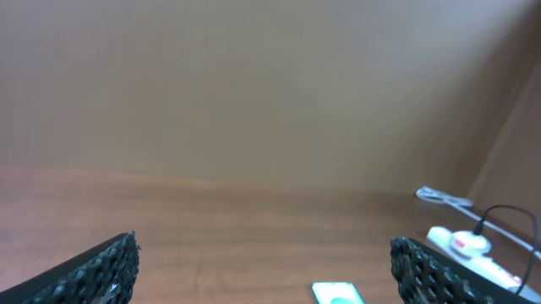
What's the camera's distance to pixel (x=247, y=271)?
approx. 40.3 centimetres
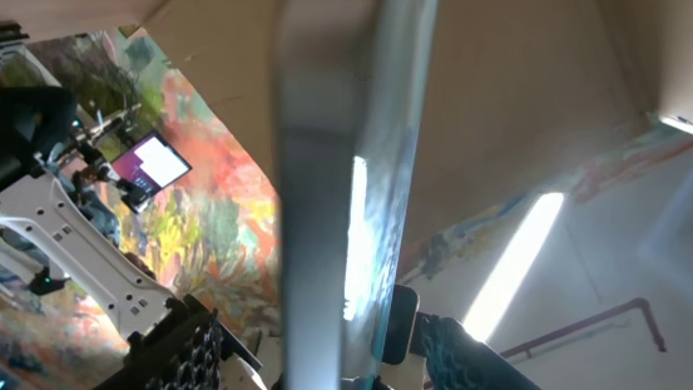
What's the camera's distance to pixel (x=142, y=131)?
approx. 242.6 centimetres
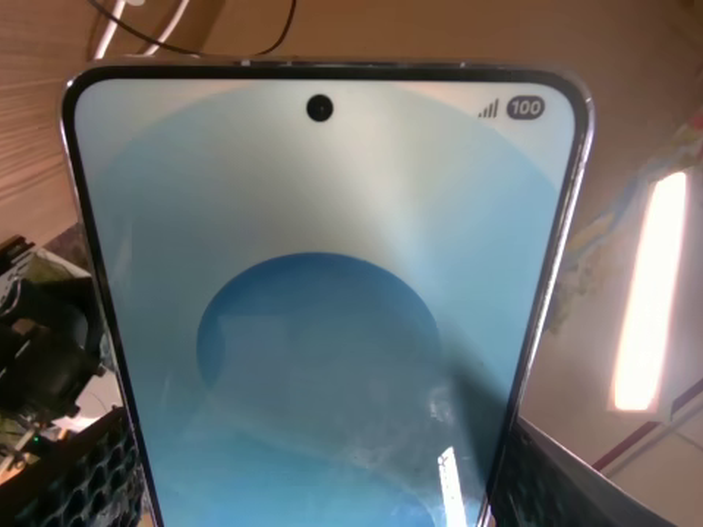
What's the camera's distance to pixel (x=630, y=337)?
approx. 256.2 centimetres
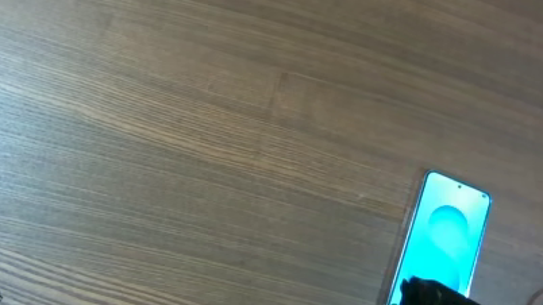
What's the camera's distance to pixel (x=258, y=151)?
approx. 40.1 centimetres
